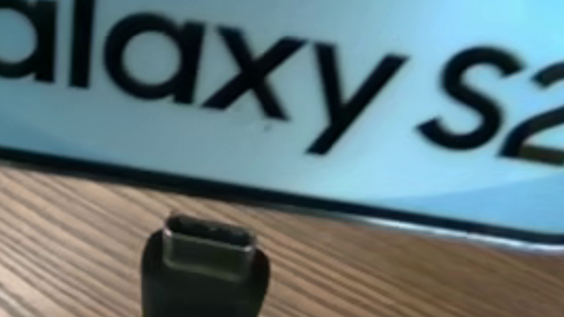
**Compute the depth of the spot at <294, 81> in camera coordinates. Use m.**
around 0.051 m

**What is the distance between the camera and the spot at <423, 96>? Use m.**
around 0.052 m

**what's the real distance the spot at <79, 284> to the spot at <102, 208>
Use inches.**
around 1.7 in

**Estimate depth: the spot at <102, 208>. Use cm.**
around 36.7 cm

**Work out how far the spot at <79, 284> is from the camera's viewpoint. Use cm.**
around 36.8 cm

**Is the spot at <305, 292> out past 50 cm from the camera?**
nope

